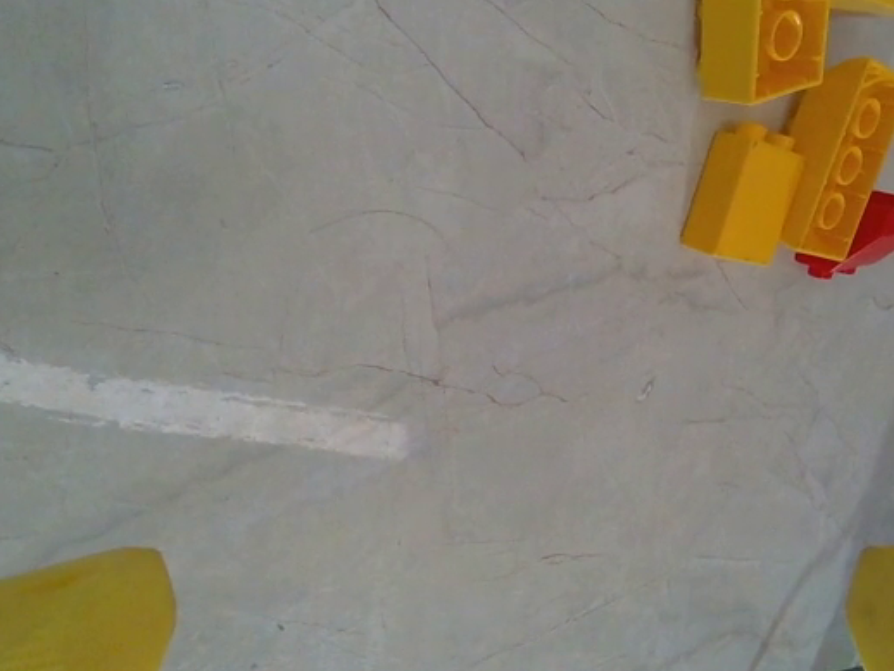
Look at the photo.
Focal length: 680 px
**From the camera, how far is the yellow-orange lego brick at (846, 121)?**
216 mm

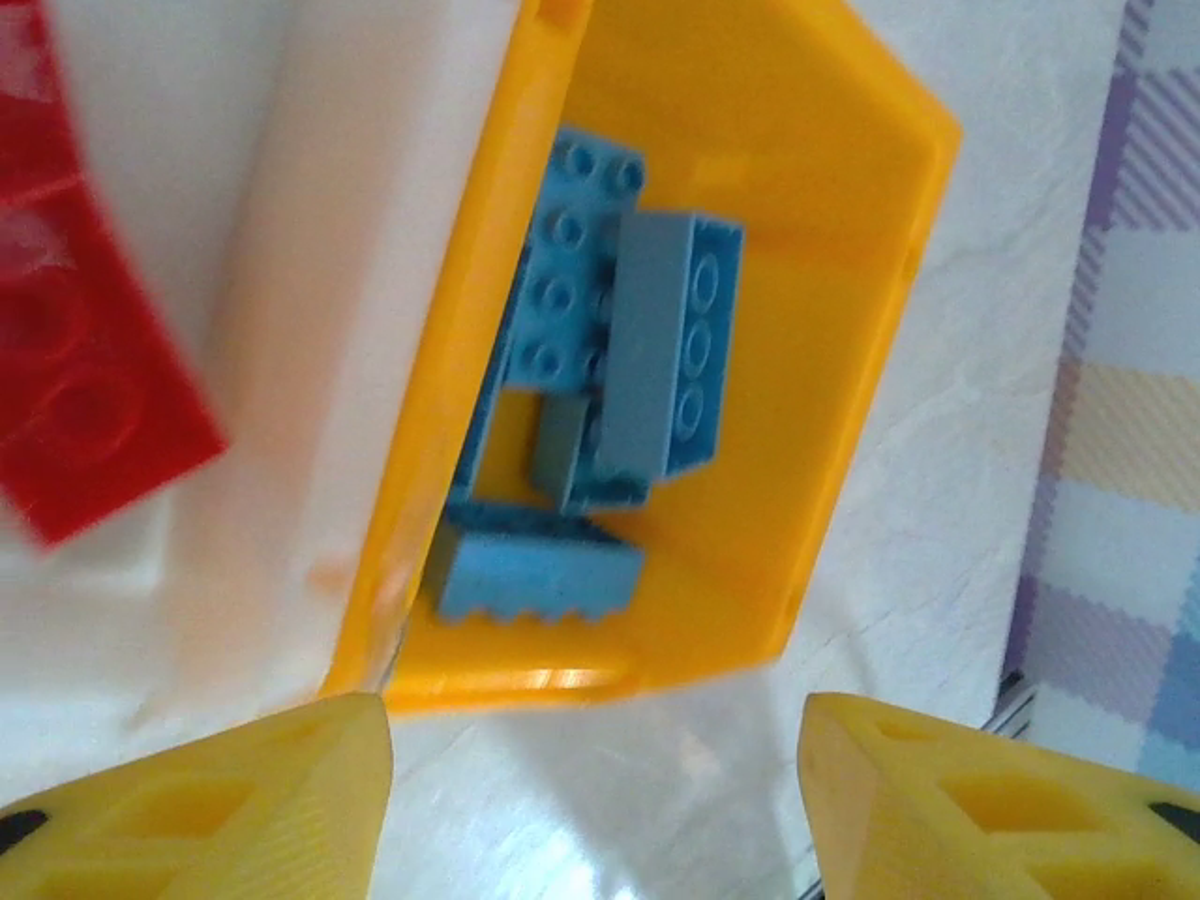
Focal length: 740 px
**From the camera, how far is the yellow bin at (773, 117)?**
177 mm

